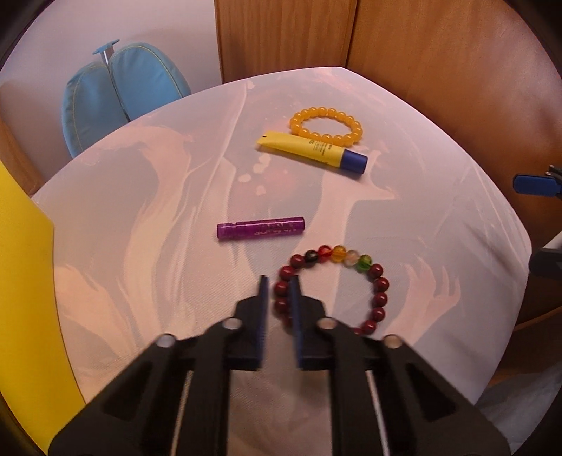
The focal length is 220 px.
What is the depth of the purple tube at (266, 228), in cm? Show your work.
True size ≈ 5.9 cm
Edges: (217, 233), (305, 225)
Size in pixels = √((305 − 217)² + (233 − 225)²) = 88 px
Depth = focal length × true size / size in pixels = 220 × 5.9 / 88 = 14.8 cm
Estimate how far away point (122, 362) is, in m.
0.10
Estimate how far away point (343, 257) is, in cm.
13.7
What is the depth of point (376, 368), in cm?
6.3
